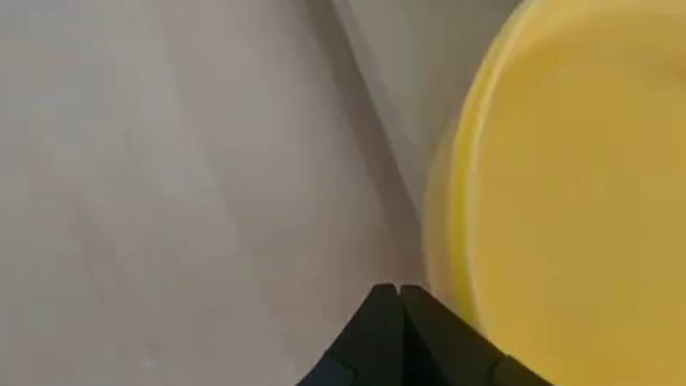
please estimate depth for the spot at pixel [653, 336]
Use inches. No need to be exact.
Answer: 6 in
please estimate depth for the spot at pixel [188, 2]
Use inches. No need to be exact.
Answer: 6 in
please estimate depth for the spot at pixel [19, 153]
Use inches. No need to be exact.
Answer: 6 in
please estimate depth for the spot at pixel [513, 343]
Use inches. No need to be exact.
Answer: 5 in
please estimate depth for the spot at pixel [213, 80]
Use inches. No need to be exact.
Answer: 6 in
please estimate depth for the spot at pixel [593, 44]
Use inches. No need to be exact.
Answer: 5 in
